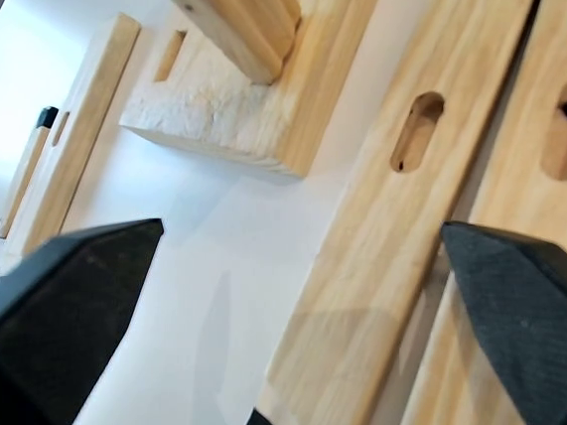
what depth is the spot at x=381, y=191 at
Measure in mm.
Answer: Around 109mm
Which of these is closer to the viewer: the spot at x=385, y=51 or the spot at x=34, y=76?
Answer: The spot at x=385, y=51
In terms of distance from the camera, by what margin does the spot at x=110, y=189 exceed the spot at x=145, y=274? Measure in mm.
Answer: Around 149mm
Judge whether the spot at x=415, y=2 lies more than 180mm away from the camera.
Answer: No
Can you tell how far the spot at x=14, y=96 is from the camera? Measure in mm.
Answer: Around 419mm
how far the spot at x=145, y=274 from the spot at x=385, y=51
Measure in mm.
Answer: Around 137mm
Q: distance between the spot at x=34, y=76 and the spot at x=381, y=191? Measure in mm.
Answer: Around 489mm
